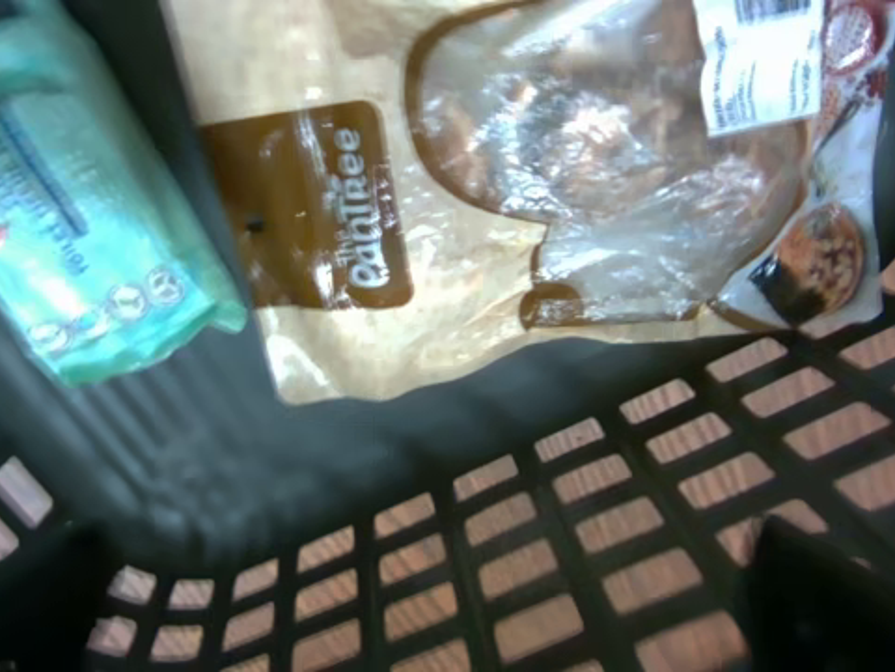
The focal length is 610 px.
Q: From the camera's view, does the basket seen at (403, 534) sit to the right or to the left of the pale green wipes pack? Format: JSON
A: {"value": "right"}
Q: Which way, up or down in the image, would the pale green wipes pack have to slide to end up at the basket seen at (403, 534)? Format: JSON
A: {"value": "down"}
